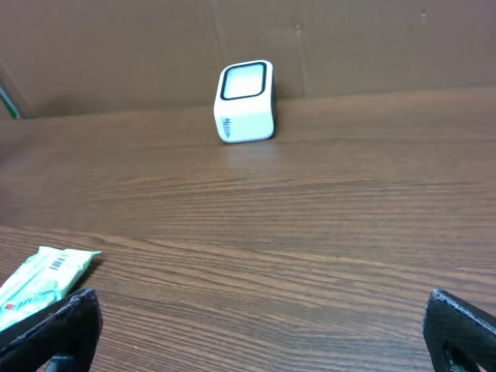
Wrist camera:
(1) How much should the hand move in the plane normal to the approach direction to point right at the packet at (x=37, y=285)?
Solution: 9 in left, 6 in down
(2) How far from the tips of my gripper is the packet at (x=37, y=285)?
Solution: 13 in
